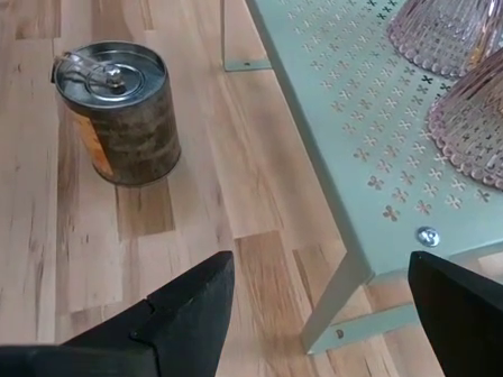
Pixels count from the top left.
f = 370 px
How far is the tin at column 111, row 80 from where the fingertips are? Measure in m. Roughly is fine. Digits only.
Answer: 0.23
Is the orange label less than 0.32 metres from where the fingers end? (yes/no)
Answer: Yes
